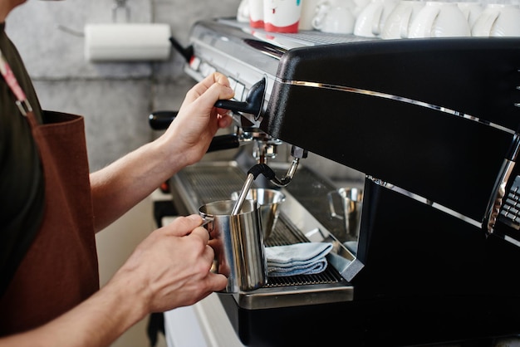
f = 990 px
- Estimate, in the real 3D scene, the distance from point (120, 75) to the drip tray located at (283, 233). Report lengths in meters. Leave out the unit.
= 1.02
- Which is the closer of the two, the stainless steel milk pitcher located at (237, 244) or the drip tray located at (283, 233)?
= stainless steel milk pitcher
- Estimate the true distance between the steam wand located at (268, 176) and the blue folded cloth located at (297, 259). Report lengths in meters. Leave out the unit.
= 0.16
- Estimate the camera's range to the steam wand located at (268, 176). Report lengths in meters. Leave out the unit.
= 1.38
